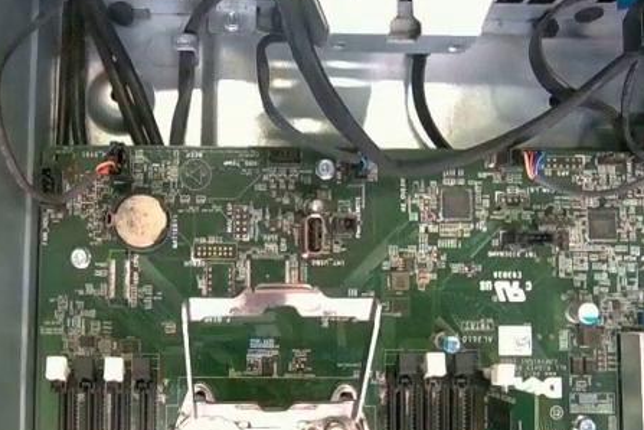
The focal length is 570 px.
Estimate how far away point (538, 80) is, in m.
0.218
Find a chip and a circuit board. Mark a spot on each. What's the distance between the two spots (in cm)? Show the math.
Chip: pixel (455, 199), depth ≈ 22.4 cm
Circuit board: pixel (484, 266), depth ≈ 22.2 cm
Difference in the image plane ≈ 2.8 cm
Depth difference = 22.4 - 22.2 = 0.2 cm
Total distance = √(difference in the image plane² + depth difference²) = √(2.8² + 0.2²) = 2.8 cm
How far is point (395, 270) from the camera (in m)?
0.222
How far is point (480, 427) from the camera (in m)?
0.211
